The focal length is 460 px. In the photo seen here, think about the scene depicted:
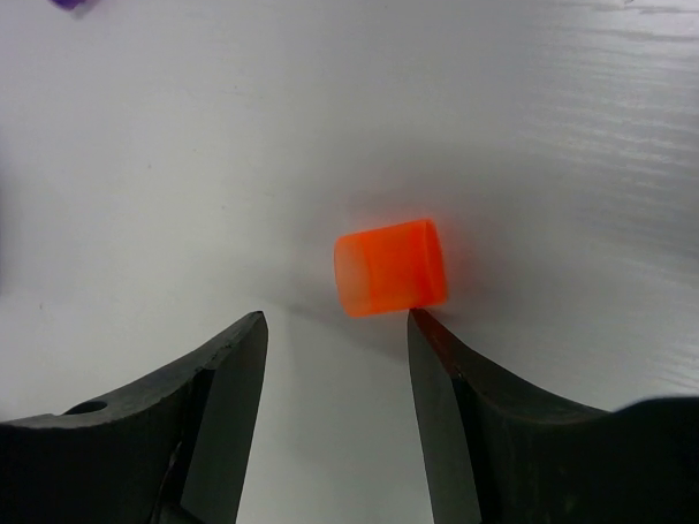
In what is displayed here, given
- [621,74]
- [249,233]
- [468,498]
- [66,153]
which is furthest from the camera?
[66,153]

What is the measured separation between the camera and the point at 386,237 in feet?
0.463

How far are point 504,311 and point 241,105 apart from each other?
112 mm

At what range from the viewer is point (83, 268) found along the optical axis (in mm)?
218

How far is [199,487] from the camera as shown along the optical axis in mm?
84

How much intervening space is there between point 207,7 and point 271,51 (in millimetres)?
29

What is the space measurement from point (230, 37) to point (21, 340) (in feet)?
0.712

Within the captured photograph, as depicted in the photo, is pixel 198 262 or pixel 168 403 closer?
pixel 168 403

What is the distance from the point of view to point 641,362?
12.8 cm

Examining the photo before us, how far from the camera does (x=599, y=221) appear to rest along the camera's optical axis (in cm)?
12.3

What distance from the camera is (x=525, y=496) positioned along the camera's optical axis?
56 mm

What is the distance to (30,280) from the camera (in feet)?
0.784

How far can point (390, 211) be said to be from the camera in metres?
0.147

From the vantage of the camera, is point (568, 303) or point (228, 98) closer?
point (568, 303)

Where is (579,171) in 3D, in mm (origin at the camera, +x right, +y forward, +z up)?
(62, 122, 25)

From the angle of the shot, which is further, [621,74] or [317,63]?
[317,63]

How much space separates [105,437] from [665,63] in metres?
0.137

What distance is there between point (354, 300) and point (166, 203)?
3.63 inches

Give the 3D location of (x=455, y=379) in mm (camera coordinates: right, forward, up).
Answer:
(20, 87, -23)

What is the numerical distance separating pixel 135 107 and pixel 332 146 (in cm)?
8.7

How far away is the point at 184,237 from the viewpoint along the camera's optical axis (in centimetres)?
18.6

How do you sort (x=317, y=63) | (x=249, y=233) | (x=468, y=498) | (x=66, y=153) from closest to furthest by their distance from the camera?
1. (x=468, y=498)
2. (x=317, y=63)
3. (x=249, y=233)
4. (x=66, y=153)

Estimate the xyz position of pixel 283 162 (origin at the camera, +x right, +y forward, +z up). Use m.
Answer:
(-0.023, 0.158, 0.034)
